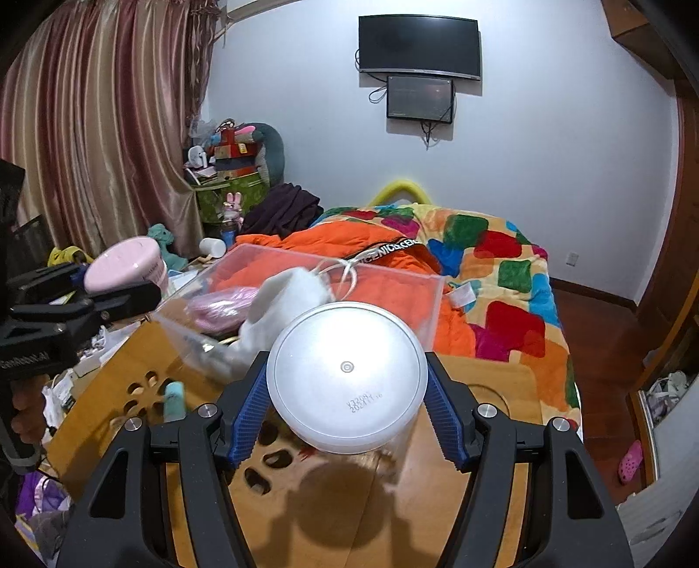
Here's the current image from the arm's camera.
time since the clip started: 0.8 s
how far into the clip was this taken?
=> 0.8 s in
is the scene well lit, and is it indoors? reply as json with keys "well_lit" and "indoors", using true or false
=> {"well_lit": true, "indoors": true}
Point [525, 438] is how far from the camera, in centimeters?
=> The distance between the camera and point [525, 438] comes out to 6.0 cm.
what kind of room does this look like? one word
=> bedroom
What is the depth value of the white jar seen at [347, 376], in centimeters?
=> The camera depth at the white jar seen at [347, 376] is 9.6 cm.
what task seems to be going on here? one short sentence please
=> two grippers seem to be moving round containers around a clear plastic box.
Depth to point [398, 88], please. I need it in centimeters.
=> The picture puts point [398, 88] at a depth of 123.1 cm.
